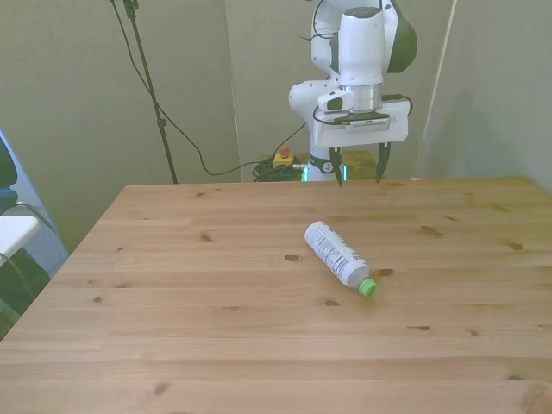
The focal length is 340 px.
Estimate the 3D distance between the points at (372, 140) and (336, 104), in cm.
11.4
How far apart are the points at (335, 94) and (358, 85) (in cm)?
5.6
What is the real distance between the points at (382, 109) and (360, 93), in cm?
7.1
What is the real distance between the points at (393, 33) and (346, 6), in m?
0.196
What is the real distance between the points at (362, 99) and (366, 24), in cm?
12.7
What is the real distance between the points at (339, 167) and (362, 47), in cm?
24.6
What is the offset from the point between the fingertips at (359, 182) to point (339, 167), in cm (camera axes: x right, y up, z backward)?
-5.1, 3.0, 2.8
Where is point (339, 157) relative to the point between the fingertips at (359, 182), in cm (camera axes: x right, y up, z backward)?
-5.3, 5.2, 4.0
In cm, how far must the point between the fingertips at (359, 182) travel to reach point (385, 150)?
9.2
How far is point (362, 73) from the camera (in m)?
0.629
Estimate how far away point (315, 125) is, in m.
0.699
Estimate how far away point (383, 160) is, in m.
0.740
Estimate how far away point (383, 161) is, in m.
0.741
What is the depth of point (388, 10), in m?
0.729
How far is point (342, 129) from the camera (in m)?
0.700
